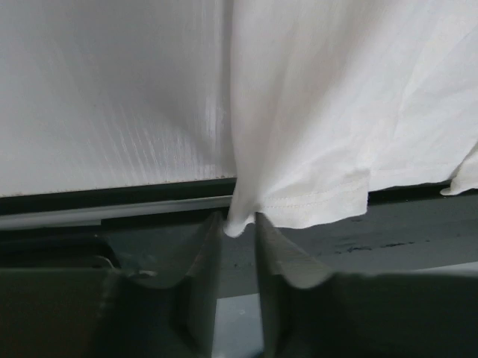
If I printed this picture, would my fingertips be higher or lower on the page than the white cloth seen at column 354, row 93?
Lower
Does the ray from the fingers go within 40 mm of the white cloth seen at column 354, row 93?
Nope
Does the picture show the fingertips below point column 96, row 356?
Nope
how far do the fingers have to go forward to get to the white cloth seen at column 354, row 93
2.7 cm
